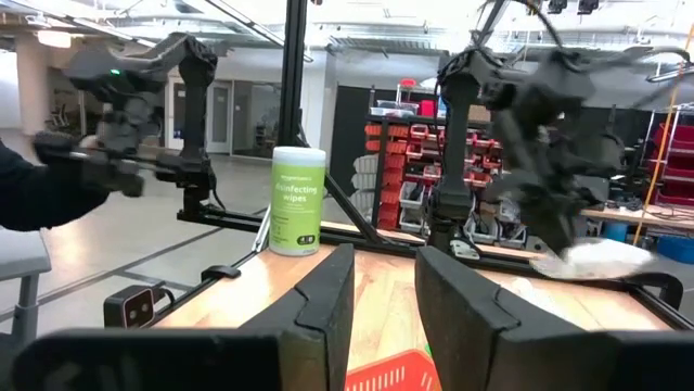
Query: Which one is closer up, the surface at (266, 128) or the surface at (531, 330)? Reply in plain English.
Result: The surface at (266, 128) and the surface at (531, 330) differ in depth, and the closer of them is the surface at (531, 330).
Query: depth check: the surface at (93, 368) vs the surface at (343, 16), which is farther
Reply in plain English.
Result: Comparing the surface at (93, 368) with the surface at (343, 16), the object at greater depth is the surface at (343, 16).
Query: The surface at (488, 331) closer than 0.15ft to the lens?
Result: nope
Query: The surface at (271, 67) is how far from the camera? In feet, please. Reply in plain English.
Result: The surface at (271, 67) is at a depth of 17.2ft.
Query: Looking at this photo, what's the depth of the surface at (364, 50)? In feet, please. Reply in plain English.
Result: Along the camera's viewing axis, the surface at (364, 50) is 17.1ft out.
Query: How far off is the surface at (93, 368) from the surface at (488, 331)? In feet, please. Reply in plain English.
Result: The distance of the surface at (488, 331) from the surface at (93, 368) is about 0.2ft.
